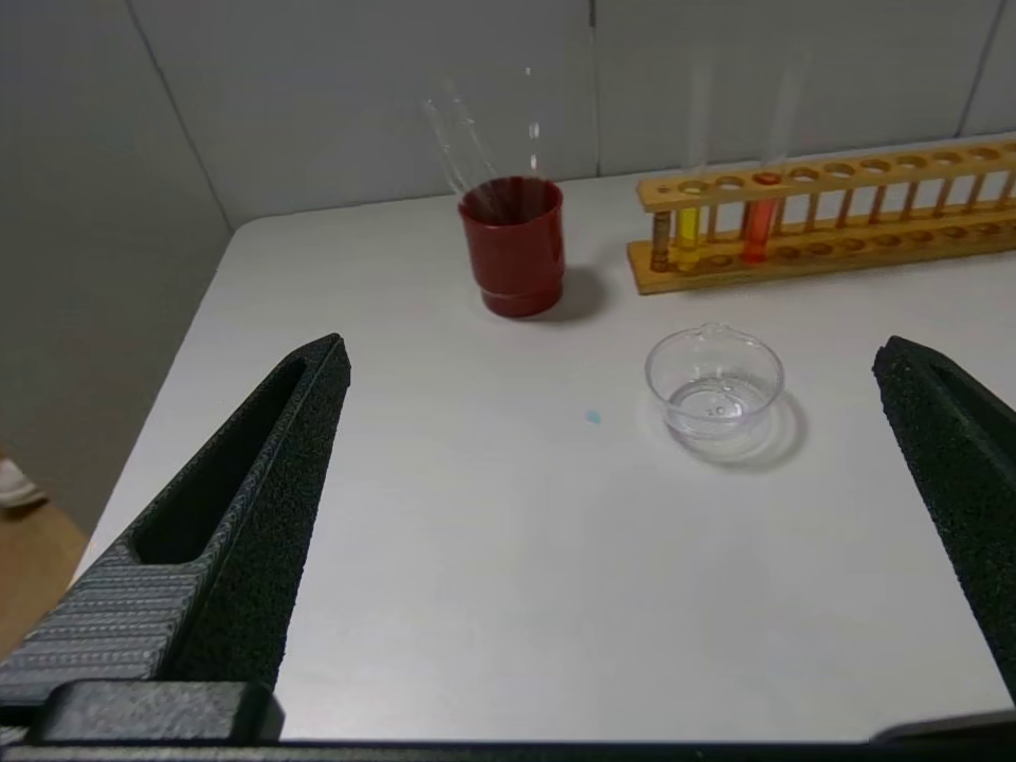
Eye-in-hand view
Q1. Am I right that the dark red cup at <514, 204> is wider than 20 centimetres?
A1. no

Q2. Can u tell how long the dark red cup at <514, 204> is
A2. 11.4 centimetres

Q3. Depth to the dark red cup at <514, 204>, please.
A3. 56.4 centimetres

